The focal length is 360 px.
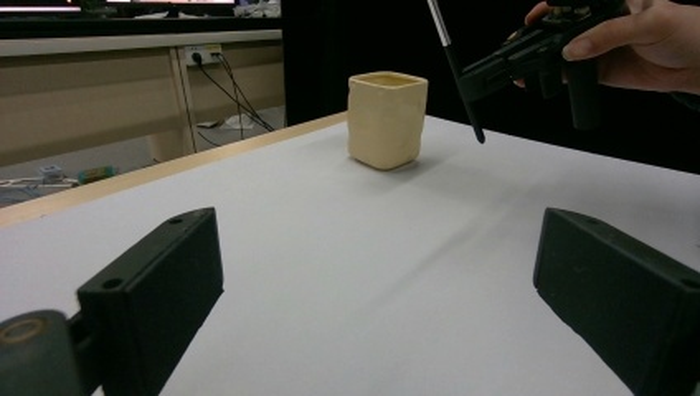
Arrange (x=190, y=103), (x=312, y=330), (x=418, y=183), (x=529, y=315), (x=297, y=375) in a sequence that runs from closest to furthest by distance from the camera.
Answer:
(x=297, y=375)
(x=312, y=330)
(x=529, y=315)
(x=418, y=183)
(x=190, y=103)

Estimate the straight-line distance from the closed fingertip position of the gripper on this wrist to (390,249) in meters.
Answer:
0.22

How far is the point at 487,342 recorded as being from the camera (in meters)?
0.24

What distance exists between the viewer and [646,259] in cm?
7.1

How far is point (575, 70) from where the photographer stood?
0.33 metres

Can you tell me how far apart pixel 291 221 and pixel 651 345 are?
0.32m

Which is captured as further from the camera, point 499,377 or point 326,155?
point 326,155

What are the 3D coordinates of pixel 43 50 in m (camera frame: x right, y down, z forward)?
(-0.972, -0.470, 1.130)

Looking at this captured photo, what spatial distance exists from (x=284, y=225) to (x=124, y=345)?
300mm

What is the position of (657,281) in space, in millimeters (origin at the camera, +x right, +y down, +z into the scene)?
(58, 16, 66)

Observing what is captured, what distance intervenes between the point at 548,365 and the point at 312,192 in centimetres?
28.3

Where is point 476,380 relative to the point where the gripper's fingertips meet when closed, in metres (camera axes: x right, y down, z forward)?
(0.068, 0.105, 0.105)

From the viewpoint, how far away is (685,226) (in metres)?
0.39

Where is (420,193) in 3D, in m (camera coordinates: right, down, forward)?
(0.085, -0.005, 0.433)

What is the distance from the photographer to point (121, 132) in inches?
56.75

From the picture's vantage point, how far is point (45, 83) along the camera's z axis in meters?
1.20

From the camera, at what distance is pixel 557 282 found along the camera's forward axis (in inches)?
3.64

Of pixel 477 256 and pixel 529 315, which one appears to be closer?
pixel 529 315

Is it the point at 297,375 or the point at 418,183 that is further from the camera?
the point at 418,183

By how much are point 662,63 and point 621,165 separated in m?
0.30

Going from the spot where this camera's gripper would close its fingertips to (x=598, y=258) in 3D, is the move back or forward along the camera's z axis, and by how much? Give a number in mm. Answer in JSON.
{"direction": "back", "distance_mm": 34}

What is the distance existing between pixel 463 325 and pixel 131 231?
1.001ft

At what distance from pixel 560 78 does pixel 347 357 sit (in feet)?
0.96

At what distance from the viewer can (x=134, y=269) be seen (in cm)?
6.5

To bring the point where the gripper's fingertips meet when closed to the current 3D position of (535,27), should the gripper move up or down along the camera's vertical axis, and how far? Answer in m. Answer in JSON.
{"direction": "up", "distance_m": 0.169}

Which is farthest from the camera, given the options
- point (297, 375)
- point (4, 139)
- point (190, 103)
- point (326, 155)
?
point (190, 103)

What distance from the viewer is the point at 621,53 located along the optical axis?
32.4cm
